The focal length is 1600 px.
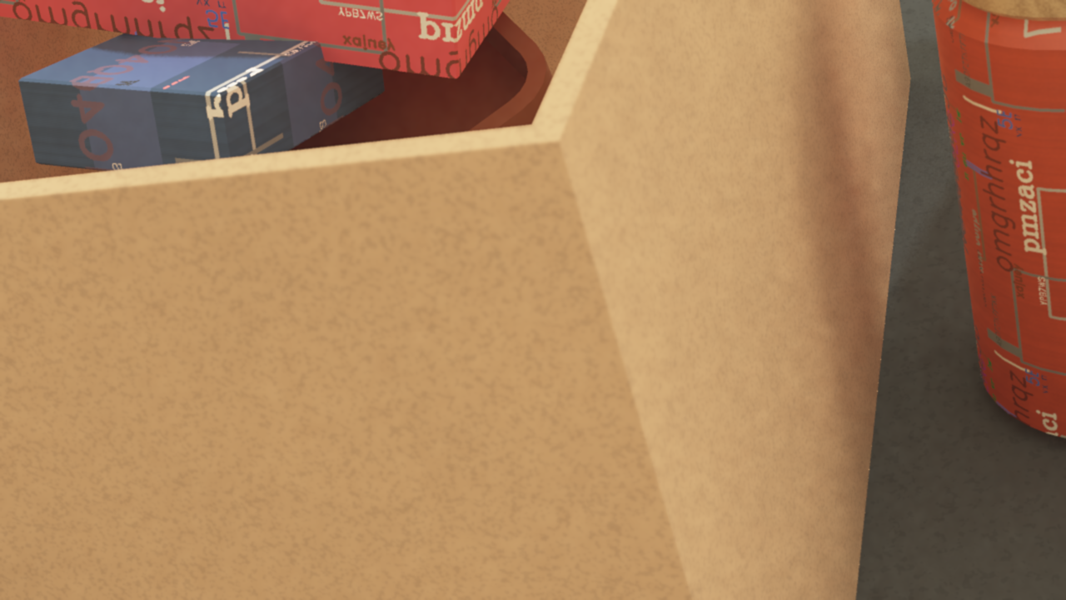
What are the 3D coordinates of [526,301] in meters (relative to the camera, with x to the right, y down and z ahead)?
(-0.001, 0.000, 0.239)

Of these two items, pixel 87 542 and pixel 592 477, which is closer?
pixel 592 477

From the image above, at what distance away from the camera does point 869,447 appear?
1.554 ft

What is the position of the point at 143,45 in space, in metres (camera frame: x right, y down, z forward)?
(-0.124, -0.081, 0.507)

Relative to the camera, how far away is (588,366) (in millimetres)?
245

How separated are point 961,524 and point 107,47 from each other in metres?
0.298

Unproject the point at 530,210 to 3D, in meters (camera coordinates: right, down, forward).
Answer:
(0.000, -0.013, 0.229)

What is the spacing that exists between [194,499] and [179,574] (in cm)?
2.2

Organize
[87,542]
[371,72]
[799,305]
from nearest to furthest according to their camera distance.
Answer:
1. [87,542]
2. [799,305]
3. [371,72]

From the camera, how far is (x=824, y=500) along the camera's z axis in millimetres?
397

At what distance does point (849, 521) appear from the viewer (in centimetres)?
43.1

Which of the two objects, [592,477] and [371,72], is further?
[371,72]

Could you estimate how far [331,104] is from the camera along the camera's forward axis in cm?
50.7

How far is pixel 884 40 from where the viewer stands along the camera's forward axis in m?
0.572

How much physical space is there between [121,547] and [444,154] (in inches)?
4.67

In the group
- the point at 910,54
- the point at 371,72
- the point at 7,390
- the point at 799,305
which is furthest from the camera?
the point at 910,54

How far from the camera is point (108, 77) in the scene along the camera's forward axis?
1.560ft

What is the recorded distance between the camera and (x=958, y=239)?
0.551 metres

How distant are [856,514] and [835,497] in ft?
0.109

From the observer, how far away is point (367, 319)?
0.818 feet

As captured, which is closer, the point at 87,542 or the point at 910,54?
the point at 87,542

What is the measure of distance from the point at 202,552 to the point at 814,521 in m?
0.156

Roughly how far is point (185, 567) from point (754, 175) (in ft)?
0.469
